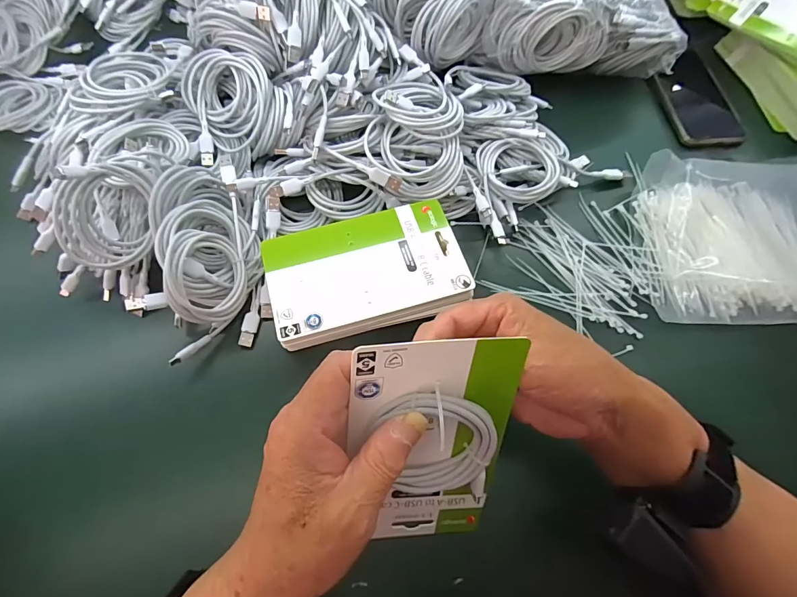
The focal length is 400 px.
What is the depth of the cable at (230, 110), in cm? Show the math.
Opposite edges: (236, 52), (237, 172)
True span ≈ 12.7 cm
Apparent span = √((237 − 236)² + (172 − 52)²) = 120 px
Depth = focal length × true span / apparent span = 400 × 12.7 / 120 = 42.3 cm
